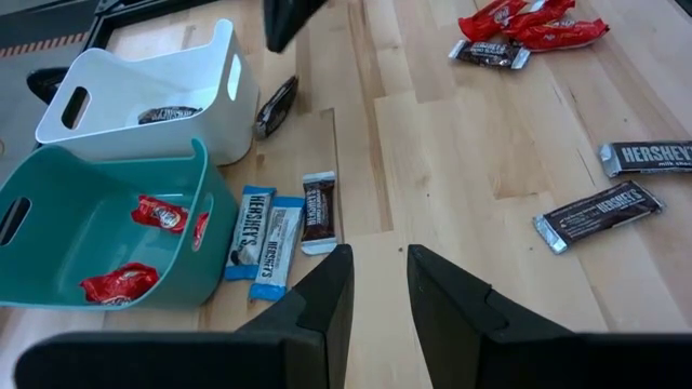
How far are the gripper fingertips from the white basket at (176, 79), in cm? The white basket at (176, 79) is located 42.2 cm from the end effector's fingertips.
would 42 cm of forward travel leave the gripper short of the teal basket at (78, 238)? No.
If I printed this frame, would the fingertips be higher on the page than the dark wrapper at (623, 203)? No.
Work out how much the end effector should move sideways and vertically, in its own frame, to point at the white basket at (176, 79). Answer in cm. The sideways and vertical offset from the gripper's axis to the white basket at (176, 79) is 22.3 cm to the left and 4.6 cm up.
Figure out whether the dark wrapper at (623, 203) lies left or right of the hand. Relative to my fingers, the dark wrapper at (623, 203) is on my right.
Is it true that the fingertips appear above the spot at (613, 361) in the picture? Yes.
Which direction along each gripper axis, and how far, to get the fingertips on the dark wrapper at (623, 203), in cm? Measured from the fingertips in the end effector's frame, the dark wrapper at (623, 203) lies 19.3 cm to the right, 3.7 cm down and 14.5 cm forward.
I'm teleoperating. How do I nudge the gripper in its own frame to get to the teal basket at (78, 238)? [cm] In the end effector's own frame, reaching the teal basket at (78, 238) takes a move of 29.0 cm to the left, 10.6 cm down and 22.5 cm forward.
